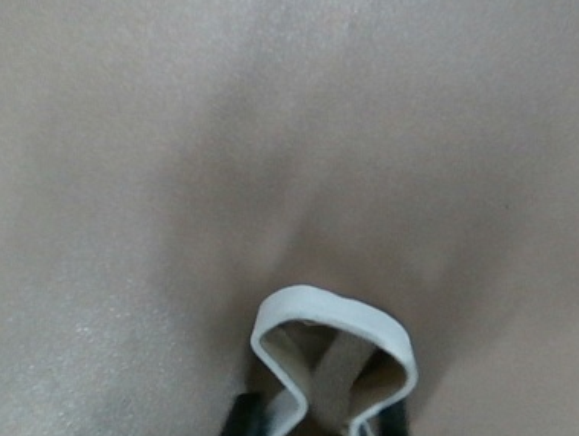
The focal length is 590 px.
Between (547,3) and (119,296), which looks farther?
(119,296)

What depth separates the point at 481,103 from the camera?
139 millimetres

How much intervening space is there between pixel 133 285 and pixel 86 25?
2.46 inches

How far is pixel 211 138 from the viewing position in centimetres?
14.3

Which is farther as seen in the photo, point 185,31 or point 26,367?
point 26,367

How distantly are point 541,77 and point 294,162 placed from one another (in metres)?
0.064

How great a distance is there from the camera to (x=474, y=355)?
15.6 cm

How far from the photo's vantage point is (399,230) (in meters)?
0.148

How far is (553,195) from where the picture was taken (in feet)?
0.474

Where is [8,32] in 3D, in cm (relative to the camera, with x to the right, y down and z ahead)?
(-6.3, -4.2, 13.9)

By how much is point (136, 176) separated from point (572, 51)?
109 mm

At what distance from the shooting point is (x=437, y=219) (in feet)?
0.481

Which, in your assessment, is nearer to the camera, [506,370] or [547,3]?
[547,3]

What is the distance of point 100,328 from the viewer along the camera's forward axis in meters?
0.156

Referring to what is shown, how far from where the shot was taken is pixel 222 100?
141 mm

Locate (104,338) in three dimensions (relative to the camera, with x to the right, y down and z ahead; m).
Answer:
(-0.047, 0.031, 0.157)

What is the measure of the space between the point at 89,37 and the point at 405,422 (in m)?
0.116

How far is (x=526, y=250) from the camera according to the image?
0.148 m

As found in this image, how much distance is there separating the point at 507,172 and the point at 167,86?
85mm

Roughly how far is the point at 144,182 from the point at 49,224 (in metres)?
0.025

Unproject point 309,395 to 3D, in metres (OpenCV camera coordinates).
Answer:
(0.005, 0.046, 0.154)
